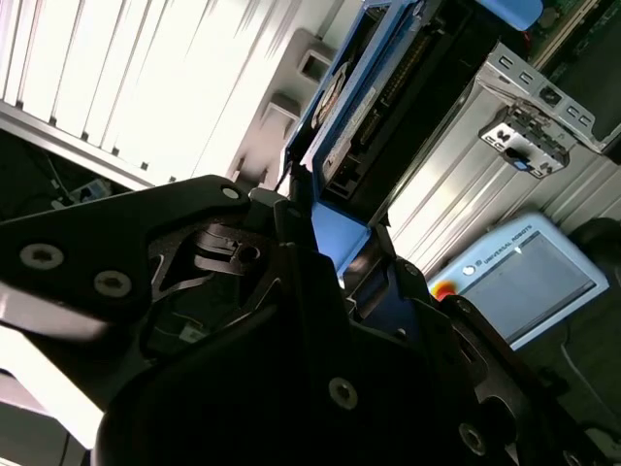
Seen from the camera, which is farther off, the disk at (388,87) or the surface at (546,254)?
The surface at (546,254).
Let me know whether the surface at (584,136) is farther from the camera than 7 in.
Yes.
How far from the surface at (584,136) is the disk at (388,87), in inches?
About 11.4 in.
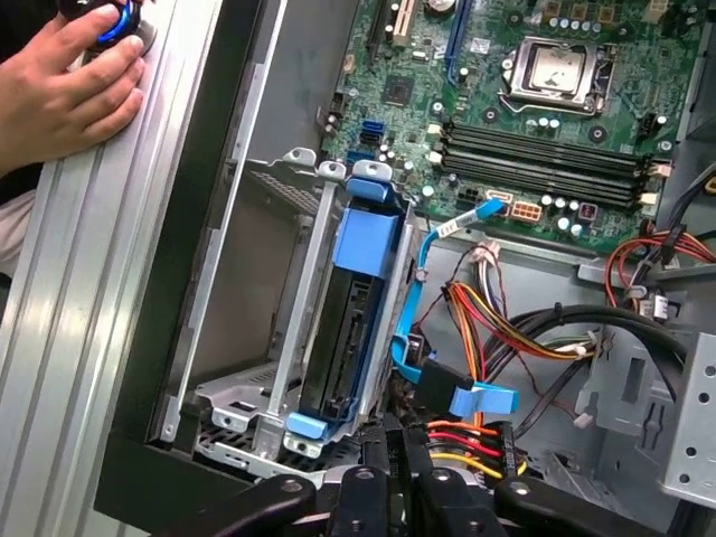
Seen from the camera, which is farther off, the surface at (616,361) or the blue button at (125,21)?
The blue button at (125,21).
Let me know whether the disk at (341,336) is farther from the camera than 4 in.
Yes.
How far from the disk at (341,336) is the surface at (215,453), in inches?
About 2.9 in.
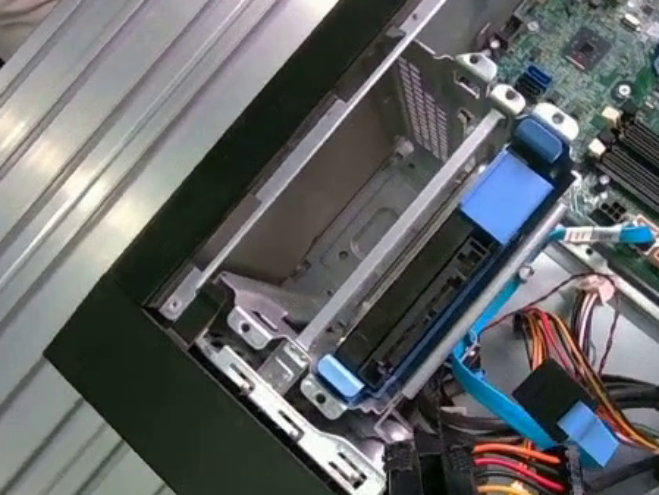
Seen from the camera, which is farther off, the surface at (143,212) or the surface at (571,463)?
The surface at (143,212).
Let me know whether the disk at (426,304) is farther from the camera than 5 in.
Yes.
How far from the disk at (426,304) is the surface at (143,212), in inches?
About 10.2 in.
